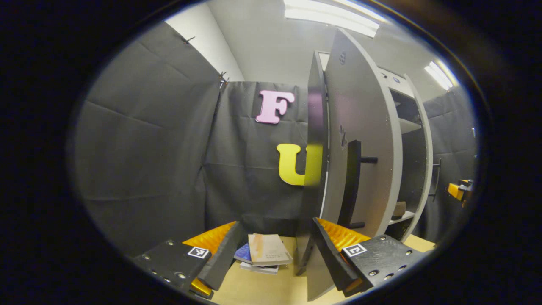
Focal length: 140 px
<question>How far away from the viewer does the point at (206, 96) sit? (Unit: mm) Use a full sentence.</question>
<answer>Relative to the camera, the point at (206, 96) sits at a depth of 877 millimetres.</answer>
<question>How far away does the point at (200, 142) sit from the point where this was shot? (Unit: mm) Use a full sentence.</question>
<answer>In this image, the depth of the point at (200, 142) is roughly 842 millimetres.</answer>
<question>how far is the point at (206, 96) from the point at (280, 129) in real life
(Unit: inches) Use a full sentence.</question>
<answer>distance from the point at (280, 129) to the point at (206, 96) is roughly 25.6 inches</answer>
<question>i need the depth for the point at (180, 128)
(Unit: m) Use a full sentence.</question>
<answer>The distance between the lens and the point at (180, 128) is 0.663 metres.</answer>
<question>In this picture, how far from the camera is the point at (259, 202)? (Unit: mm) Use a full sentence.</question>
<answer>The z-distance from the camera to the point at (259, 202) is 884 millimetres.</answer>
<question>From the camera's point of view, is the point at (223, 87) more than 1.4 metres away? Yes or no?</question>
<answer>No</answer>
